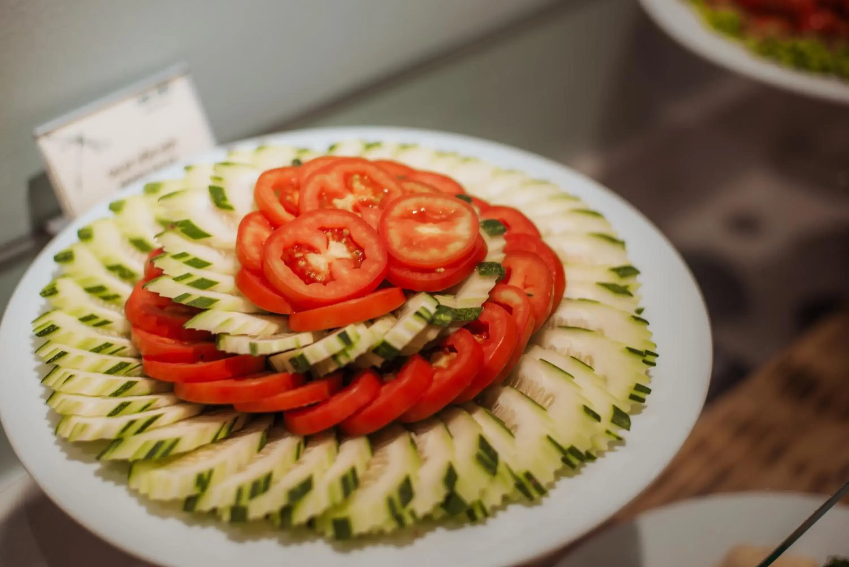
Operator: Which is the closer of the two, the white sign card or the fanned cucumber arrangement located at (334, 463)?
Robot: Of the fanned cucumber arrangement located at (334, 463) and the white sign card, the one nearer the lens is the fanned cucumber arrangement.
Operator: The fanned cucumber arrangement located at (334, 463) — how long is it? [cm]
Robot: The real-world length of the fanned cucumber arrangement located at (334, 463) comes to approximately 27.7 cm.
Operator: What's your best estimate of how long the tomato slice located at (238, 388) is? [cm]
Robot: At its longest, the tomato slice located at (238, 388) measures roughly 5.7 cm.
Operator: how far is the cucumber slice located at (176, 437) from the tomato slice located at (238, 388) in real life
[cm]
Robot: As the crow flies, the tomato slice located at (238, 388) to the cucumber slice located at (176, 437) is 3.4 cm.
Operator: Decide: the white sign card or the cucumber slice located at (176, 437), larger in actual size.
Robot: The larger object between the white sign card and the cucumber slice located at (176, 437) turns out to be the white sign card.
